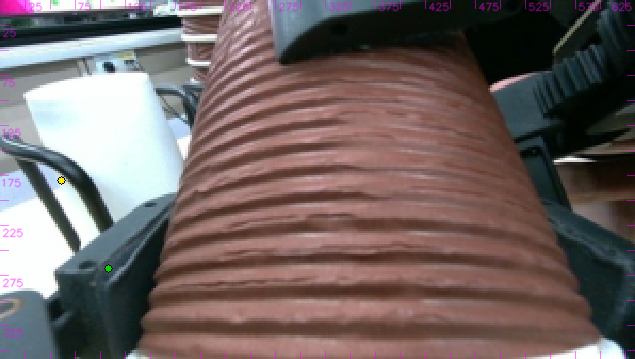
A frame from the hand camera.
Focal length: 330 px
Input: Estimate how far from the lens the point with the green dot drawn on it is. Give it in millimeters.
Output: approximately 68 millimetres
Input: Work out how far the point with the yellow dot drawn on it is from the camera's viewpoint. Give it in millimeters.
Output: approximately 158 millimetres
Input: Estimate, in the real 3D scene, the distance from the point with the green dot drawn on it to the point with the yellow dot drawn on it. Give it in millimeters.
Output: approximately 123 millimetres
